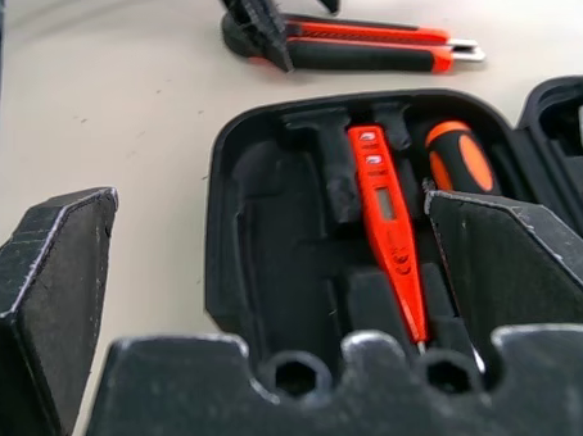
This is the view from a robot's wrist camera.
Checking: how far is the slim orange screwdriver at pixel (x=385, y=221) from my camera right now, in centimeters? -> approx. 22.3 centimeters
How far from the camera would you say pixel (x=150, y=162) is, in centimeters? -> approx. 26.3 centimeters
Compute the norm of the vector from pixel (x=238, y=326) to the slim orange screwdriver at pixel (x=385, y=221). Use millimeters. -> approx. 79 millimeters
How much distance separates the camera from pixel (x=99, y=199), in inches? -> approx. 3.6 inches
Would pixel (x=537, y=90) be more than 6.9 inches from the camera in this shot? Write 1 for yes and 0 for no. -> 1
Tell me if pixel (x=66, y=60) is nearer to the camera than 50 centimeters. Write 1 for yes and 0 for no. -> 1
